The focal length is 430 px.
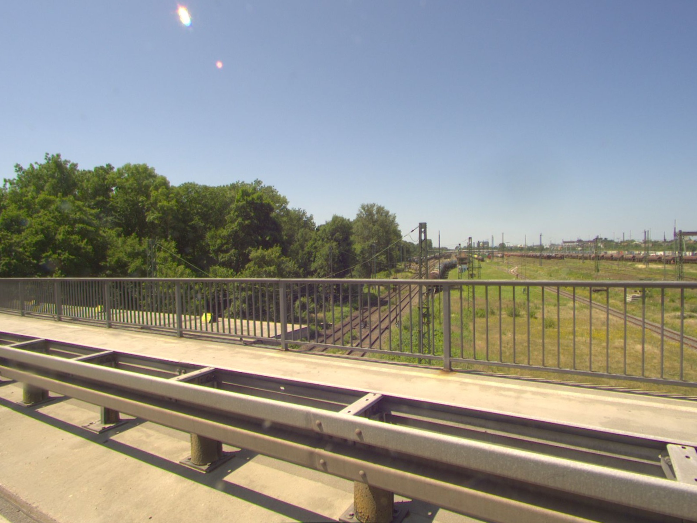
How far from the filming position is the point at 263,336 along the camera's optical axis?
20.8 feet

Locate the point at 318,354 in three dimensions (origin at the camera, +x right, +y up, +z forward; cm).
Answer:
(-305, -900, 4302)

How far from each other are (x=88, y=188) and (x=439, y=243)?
51.0m

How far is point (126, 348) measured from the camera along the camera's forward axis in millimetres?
6563

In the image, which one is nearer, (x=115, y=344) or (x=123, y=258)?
(x=115, y=344)

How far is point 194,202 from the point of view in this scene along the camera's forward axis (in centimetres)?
7631

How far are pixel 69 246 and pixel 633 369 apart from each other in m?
50.7

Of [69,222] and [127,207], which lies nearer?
[69,222]

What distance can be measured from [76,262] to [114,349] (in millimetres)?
41879

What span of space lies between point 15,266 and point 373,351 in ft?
106

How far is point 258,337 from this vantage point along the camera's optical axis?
624cm

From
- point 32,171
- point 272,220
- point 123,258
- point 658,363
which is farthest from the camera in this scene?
point 272,220

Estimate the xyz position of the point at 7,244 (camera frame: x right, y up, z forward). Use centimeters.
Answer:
(-3013, 143, 3660)

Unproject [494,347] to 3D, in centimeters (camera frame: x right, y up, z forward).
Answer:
(1451, -826, 4323)

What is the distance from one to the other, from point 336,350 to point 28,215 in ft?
111

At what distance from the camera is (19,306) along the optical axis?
11360mm

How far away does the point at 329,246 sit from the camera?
68609 mm

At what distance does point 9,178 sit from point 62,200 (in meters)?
17.5

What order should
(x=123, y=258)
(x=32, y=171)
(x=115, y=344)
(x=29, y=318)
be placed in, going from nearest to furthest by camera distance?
(x=115, y=344), (x=29, y=318), (x=123, y=258), (x=32, y=171)

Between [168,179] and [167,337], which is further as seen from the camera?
[168,179]

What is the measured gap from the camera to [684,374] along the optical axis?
108 feet

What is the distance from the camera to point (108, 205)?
60.3m

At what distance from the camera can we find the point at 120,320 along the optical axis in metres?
9.44
